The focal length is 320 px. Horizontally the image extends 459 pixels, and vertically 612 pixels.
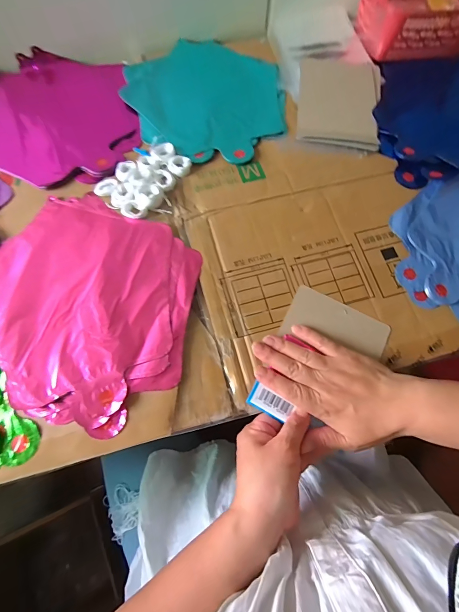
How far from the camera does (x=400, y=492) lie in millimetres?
367

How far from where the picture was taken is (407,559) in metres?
0.208

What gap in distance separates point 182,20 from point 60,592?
141.1 centimetres

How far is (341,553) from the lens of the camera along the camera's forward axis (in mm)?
232

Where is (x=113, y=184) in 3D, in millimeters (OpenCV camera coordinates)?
(-151, -158, 412)

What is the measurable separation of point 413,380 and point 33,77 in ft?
2.301

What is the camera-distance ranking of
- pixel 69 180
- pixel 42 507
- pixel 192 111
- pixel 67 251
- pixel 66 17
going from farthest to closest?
pixel 42 507 → pixel 66 17 → pixel 192 111 → pixel 69 180 → pixel 67 251

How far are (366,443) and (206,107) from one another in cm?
48.7

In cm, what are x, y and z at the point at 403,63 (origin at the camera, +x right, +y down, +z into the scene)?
(29.9, -41.8, 54.6)

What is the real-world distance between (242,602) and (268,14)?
780 mm

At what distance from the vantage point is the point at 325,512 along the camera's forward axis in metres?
0.317

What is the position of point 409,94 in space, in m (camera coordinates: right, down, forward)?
(0.292, -0.343, 0.515)

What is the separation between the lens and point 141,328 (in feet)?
1.150

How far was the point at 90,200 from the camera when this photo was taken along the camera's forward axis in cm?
40.7

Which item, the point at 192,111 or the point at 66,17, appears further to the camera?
the point at 66,17

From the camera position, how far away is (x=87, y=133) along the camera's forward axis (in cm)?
44.9

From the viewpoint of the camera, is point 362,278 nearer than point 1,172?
Yes

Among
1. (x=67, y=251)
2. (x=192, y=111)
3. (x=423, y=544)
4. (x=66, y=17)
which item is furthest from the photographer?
(x=66, y=17)

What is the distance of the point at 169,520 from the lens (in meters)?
0.403

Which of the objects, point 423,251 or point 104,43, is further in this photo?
point 104,43

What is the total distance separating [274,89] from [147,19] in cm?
33.9

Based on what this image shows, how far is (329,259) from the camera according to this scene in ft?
1.280

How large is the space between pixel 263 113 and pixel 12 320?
1.445 ft
